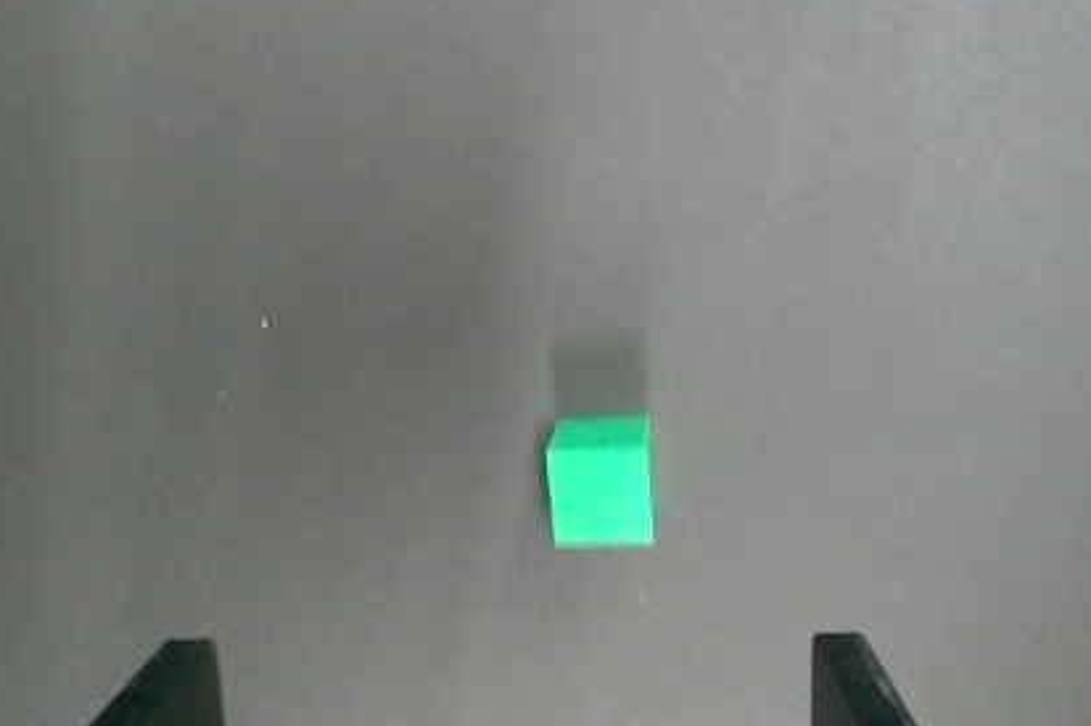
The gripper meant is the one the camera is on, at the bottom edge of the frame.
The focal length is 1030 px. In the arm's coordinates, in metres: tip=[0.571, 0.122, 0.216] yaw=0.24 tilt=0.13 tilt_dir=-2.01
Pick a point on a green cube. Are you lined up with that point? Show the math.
Green cube: pixel (600, 481)
Spot straight below the gripper: (602, 376)
Gap right in the picture: about 0.001 m
Gap up in the picture: about -0.030 m
Picture right, in the arm's axes = (cos(yaw), sin(yaw)) = (cos(0.24), sin(0.24)) = (0.971, 0.238)
Picture up, in the arm's axes = (-sin(yaw), cos(yaw)) = (-0.238, 0.971)
Move = gap right * picture right + gap up * picture up = 0.001 * (0.971, 0.238) + (-0.030) * (-0.238, 0.971) = (0.008, -0.029) m
New position = tip + move = (0.571, 0.122) + (0.008, -0.029) = (0.579, 0.093) m
Distance to move = sqrt(0.008^2 + (-0.029)^2) = 0.030 m
Lined up (within 0.02 m)? 0.030 >= 0.02, so no
